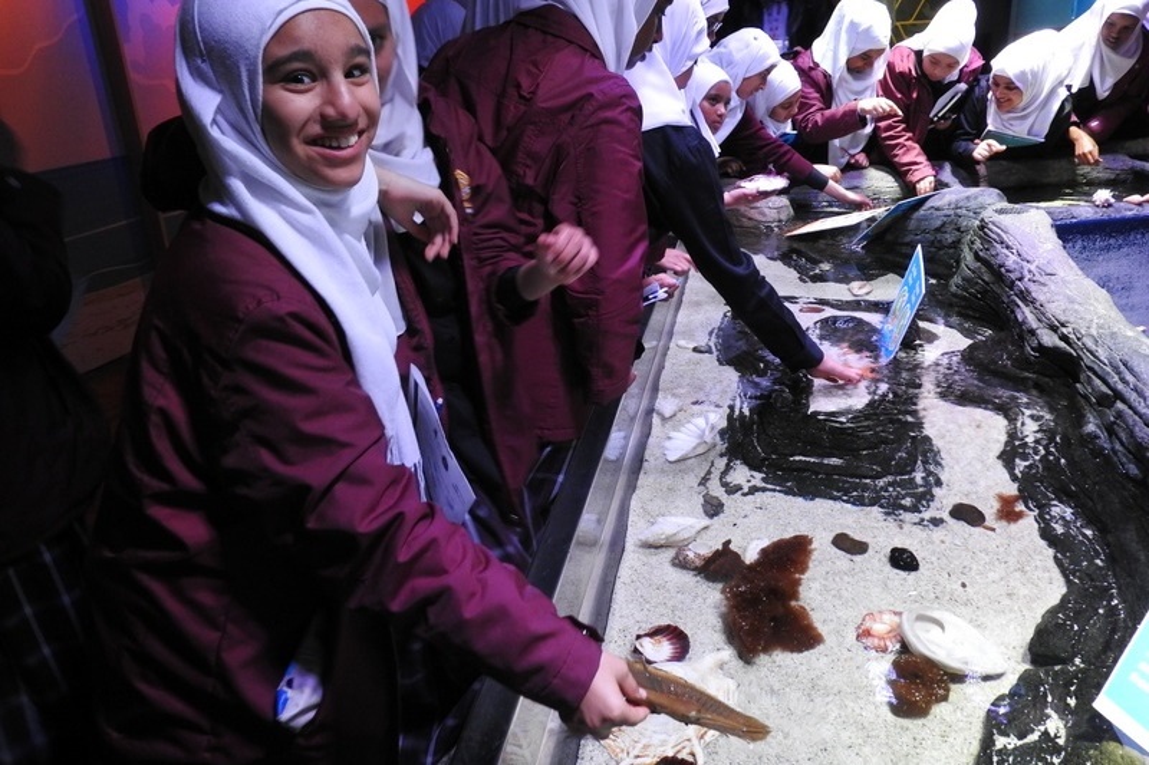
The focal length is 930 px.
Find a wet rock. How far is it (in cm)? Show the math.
Position in the image: (838, 437)
Opposite edges: (717, 353), (938, 482)
Span in the image = sqrt((938 - 717)**2 + (482 - 353)**2) = 256 px
Actual span ~ 49.2 cm
Depth = focal length * actual span / span in the image = 930 * 49.2 / 256 = 178.7 cm
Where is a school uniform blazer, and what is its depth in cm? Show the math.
Position in the image: (275, 527)
Opposite edges: (158, 264), (374, 729)
Span in the image = sqrt((374 - 158)**2 + (729 - 264)**2) = 513 px
Actual span ~ 49.9 cm
Depth = focal length * actual span / span in the image = 930 * 49.9 / 513 = 90.5 cm
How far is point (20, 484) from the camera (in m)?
1.054
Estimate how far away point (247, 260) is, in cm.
87.5
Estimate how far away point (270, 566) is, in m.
0.935
